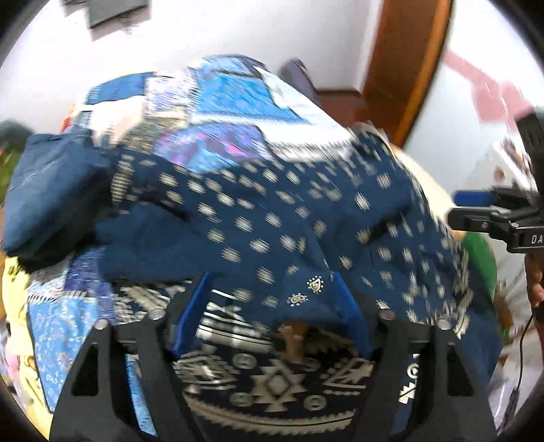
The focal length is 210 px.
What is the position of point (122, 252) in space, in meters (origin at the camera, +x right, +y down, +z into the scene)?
(-0.149, 0.033, 0.167)

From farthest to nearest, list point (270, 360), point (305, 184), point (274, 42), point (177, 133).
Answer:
point (274, 42) > point (177, 133) > point (305, 184) > point (270, 360)

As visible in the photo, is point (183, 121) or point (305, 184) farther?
point (183, 121)

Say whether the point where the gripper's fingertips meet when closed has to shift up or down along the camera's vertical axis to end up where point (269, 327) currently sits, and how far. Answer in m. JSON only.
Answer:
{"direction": "down", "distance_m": 0.041}

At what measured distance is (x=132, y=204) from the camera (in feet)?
0.677

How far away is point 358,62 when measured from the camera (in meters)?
1.506

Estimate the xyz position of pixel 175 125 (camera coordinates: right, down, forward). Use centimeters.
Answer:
(-17.2, -16.7, 31.5)

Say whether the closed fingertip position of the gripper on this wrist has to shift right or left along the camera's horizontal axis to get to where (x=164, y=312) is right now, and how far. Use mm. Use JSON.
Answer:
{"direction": "left", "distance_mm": 44}

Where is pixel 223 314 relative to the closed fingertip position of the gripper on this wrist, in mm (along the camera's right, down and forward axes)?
(-37, 37, 13)

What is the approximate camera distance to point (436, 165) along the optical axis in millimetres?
903

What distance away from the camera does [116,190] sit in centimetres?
19.8

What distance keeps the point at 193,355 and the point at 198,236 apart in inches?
4.36

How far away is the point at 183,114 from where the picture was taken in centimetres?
33.7

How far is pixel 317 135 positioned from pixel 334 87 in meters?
1.814

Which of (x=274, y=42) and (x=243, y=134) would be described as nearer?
(x=243, y=134)

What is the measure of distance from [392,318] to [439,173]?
50.55 inches

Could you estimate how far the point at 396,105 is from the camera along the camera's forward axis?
1443mm

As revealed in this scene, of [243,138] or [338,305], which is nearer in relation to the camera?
[338,305]

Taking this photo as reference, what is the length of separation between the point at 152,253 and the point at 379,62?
220.9 cm

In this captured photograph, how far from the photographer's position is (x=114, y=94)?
1.312 feet

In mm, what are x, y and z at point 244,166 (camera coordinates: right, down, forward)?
(-33, -65, 245)

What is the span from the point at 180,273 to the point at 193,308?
0.102 meters

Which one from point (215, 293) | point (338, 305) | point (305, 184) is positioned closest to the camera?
point (338, 305)

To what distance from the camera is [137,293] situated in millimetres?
164

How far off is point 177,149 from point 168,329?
0.285 meters

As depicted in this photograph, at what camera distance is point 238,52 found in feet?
3.568

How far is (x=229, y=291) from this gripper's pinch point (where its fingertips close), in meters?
0.049
